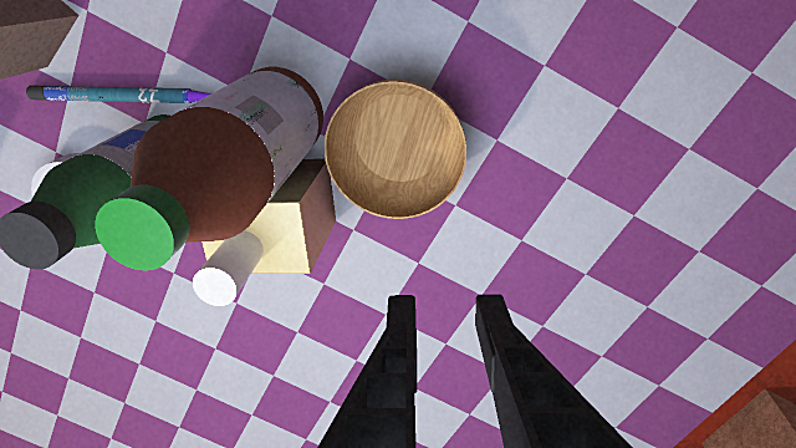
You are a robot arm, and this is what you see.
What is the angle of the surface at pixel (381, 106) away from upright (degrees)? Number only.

88

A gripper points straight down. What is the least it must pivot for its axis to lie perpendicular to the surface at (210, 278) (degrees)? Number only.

0

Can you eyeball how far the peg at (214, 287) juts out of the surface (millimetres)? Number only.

43

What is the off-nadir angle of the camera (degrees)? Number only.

27

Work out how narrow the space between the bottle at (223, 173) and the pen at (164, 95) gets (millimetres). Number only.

6

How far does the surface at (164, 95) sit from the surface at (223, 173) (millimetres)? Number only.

158

